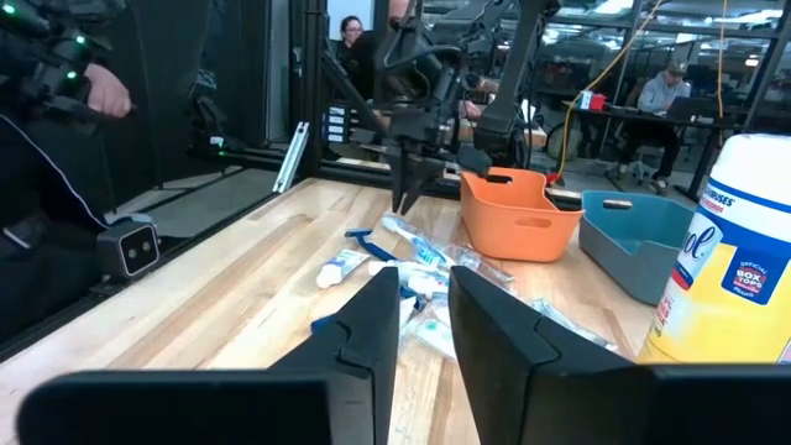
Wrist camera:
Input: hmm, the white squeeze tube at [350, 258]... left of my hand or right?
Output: Left
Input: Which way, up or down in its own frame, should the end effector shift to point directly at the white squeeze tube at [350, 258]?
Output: Down
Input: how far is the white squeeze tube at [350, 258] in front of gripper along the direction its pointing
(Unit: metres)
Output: 0.334 m
